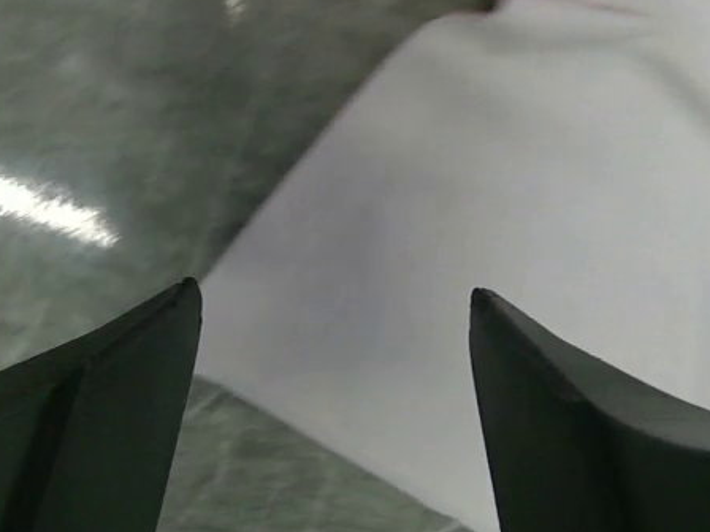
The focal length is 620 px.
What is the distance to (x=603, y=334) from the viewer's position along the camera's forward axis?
0.285 metres

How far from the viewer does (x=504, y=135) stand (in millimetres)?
236

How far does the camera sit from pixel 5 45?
182 millimetres

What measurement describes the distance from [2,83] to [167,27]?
0.173 feet

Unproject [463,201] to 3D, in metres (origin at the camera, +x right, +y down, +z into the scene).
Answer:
(0.042, -0.025, 0.242)

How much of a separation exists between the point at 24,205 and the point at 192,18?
82 mm

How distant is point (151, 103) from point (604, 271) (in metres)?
0.198

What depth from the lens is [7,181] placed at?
0.196 meters

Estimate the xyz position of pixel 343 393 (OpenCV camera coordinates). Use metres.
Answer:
(-0.005, 0.052, 0.259)

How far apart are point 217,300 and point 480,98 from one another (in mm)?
123

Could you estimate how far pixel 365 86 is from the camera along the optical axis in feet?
0.706

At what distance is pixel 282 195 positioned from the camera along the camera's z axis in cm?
22.2

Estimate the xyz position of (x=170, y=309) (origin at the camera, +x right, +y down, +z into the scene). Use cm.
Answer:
(-3.7, 0.9, 12.6)

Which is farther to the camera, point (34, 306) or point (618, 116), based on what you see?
point (618, 116)

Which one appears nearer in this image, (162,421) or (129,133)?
(162,421)

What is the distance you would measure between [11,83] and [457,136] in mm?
151

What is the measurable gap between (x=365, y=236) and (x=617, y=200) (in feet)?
0.365

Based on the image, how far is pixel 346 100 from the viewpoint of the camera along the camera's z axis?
21.5 centimetres

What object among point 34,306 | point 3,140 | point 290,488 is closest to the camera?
point 3,140

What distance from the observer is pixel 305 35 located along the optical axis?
8.02 inches

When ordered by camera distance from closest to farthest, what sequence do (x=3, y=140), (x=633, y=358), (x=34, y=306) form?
(x=3, y=140) → (x=34, y=306) → (x=633, y=358)

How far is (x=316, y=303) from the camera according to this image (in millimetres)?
241

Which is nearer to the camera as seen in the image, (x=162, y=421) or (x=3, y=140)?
(x=162, y=421)
